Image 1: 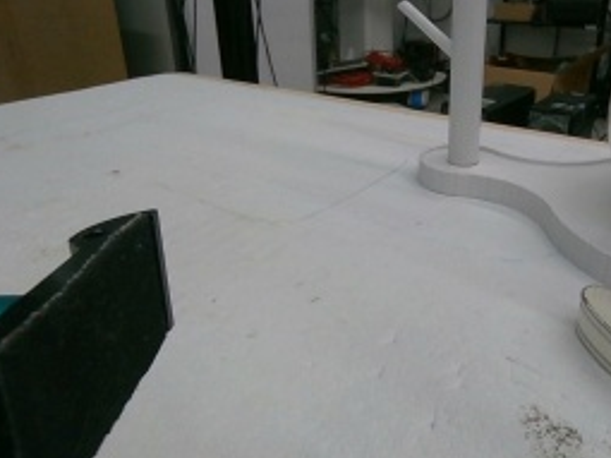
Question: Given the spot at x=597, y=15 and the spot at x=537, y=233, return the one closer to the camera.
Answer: spot at x=537, y=233

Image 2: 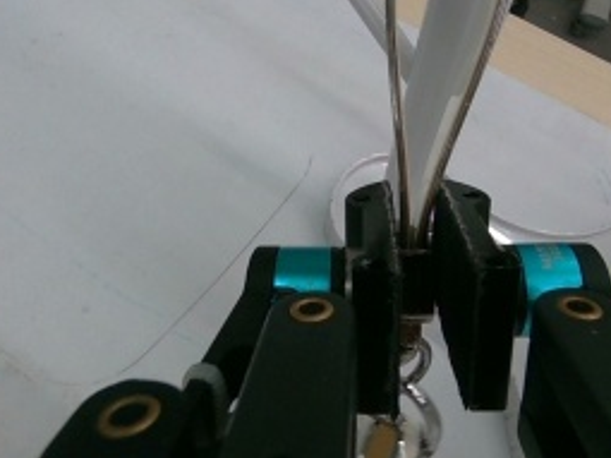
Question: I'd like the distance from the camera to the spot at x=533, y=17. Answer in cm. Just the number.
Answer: 127.4

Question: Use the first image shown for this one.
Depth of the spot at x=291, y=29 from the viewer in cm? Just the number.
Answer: 216.8

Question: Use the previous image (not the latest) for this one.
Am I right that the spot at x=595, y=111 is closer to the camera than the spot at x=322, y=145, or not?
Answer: no

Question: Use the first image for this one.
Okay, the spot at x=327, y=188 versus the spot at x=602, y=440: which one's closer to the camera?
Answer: spot at x=602, y=440

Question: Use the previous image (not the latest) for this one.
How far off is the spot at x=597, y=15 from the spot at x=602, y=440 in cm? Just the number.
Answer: 271.8

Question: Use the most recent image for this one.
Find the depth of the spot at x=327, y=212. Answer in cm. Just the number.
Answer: 22.0

